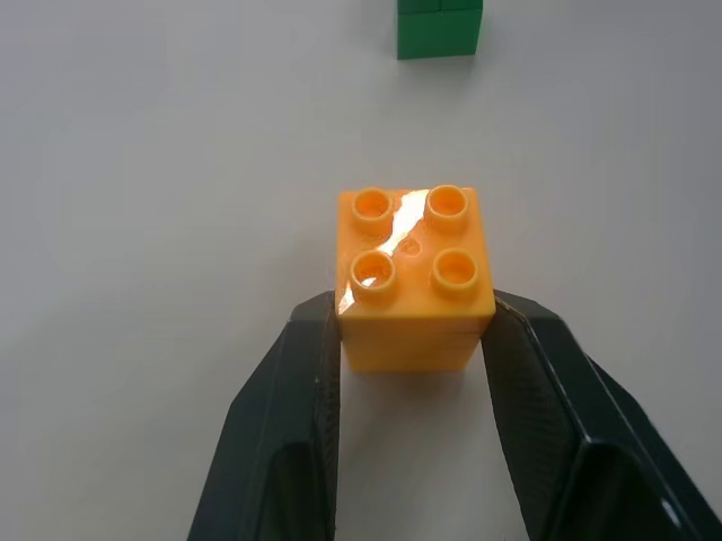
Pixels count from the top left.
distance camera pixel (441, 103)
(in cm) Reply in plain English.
Pixel (441, 103) sits 16.2 centimeters from the camera.
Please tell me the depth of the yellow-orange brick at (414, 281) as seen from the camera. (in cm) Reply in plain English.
Seen from the camera, the yellow-orange brick at (414, 281) lies at a depth of 8.8 centimeters.
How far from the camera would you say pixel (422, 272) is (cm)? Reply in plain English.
The depth at pixel (422, 272) is 8.8 centimeters.
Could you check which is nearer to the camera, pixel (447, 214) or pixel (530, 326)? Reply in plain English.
Out of pixel (447, 214) and pixel (530, 326), closest to the camera is pixel (530, 326).
